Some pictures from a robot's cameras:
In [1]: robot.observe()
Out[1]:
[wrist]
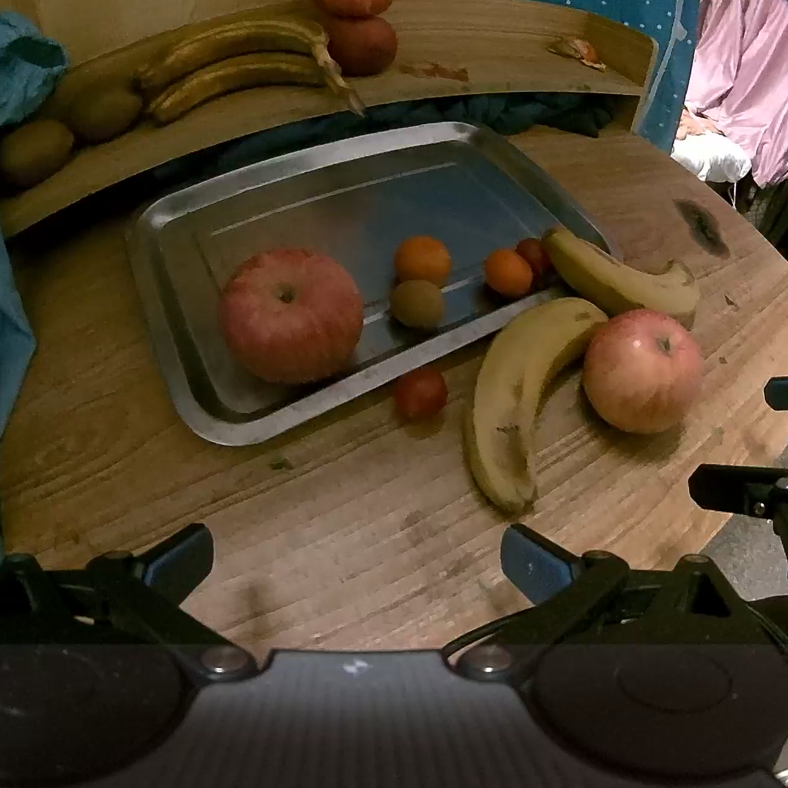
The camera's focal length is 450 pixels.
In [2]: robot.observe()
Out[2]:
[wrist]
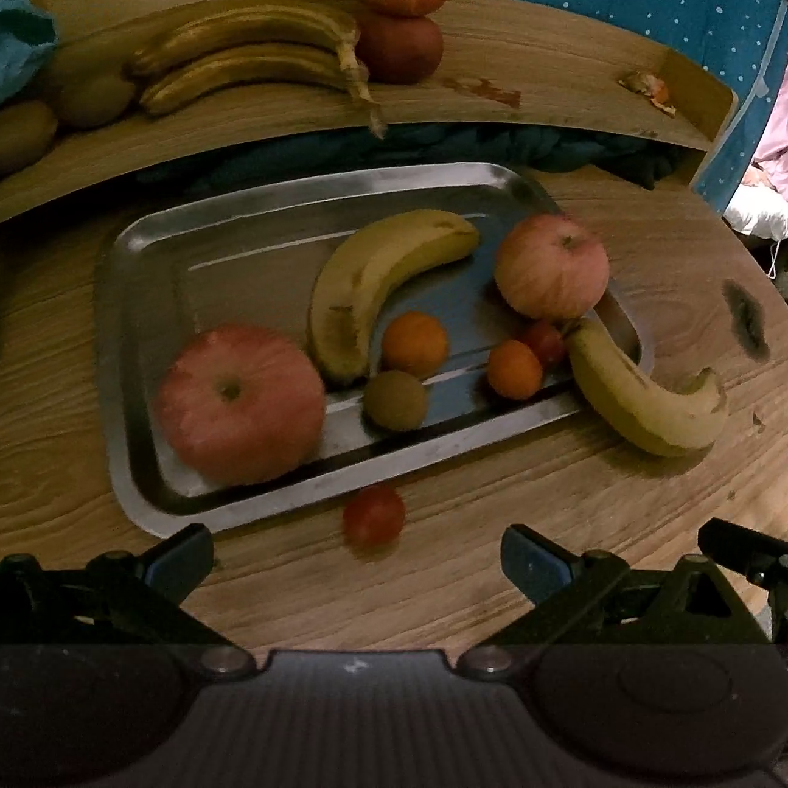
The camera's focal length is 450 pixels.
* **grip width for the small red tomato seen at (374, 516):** 1.0 in
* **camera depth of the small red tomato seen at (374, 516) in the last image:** 6.8 in
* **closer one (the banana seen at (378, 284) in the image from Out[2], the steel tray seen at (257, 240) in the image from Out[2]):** the banana
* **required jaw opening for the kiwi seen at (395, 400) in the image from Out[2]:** 1.1 in
